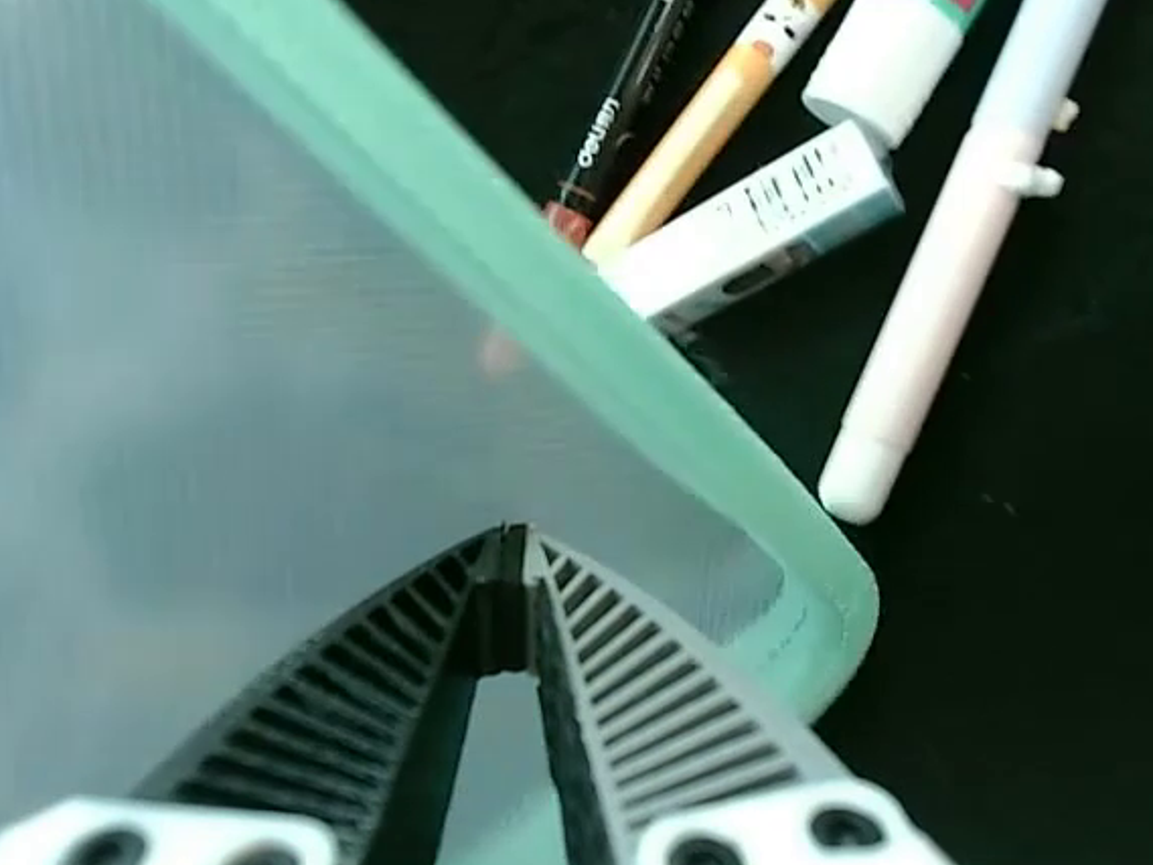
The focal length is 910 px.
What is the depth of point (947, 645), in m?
0.158
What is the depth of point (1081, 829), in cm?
14.5
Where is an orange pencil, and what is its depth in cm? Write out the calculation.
Location: (685, 167)
Edge pixels: (716, 68), (758, 100)
Apparent span = √((758 - 716)² + (100 - 68)²) = 53 px
Actual span ≈ 1.0 cm
Distance = focal length · actual span / apparent span = 910 · 1.0 / 53 = 17.2 cm
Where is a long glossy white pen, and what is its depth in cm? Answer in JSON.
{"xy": [995, 171], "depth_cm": 15.3}
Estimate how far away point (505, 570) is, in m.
0.126
